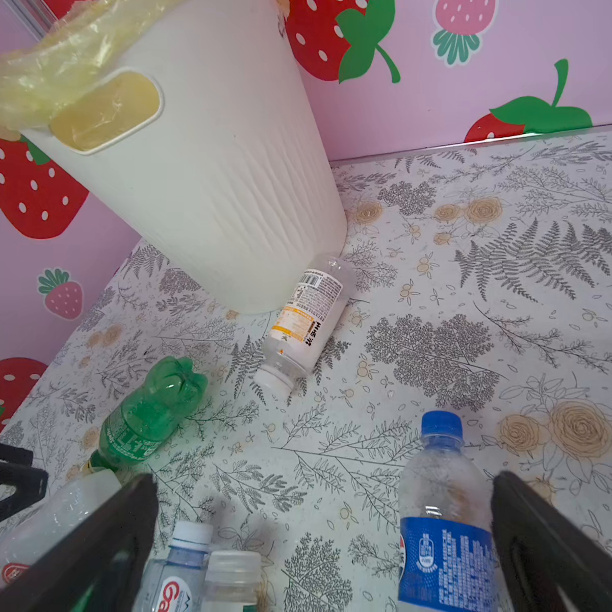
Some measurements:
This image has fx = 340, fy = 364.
hand lateral shift for the blue-capped Pepsi bottle at (444,509) (centimetres): right 8.1
the blue-capped Pepsi bottle at (444,509) depth along approach from fingertips (centimetres): 8.1
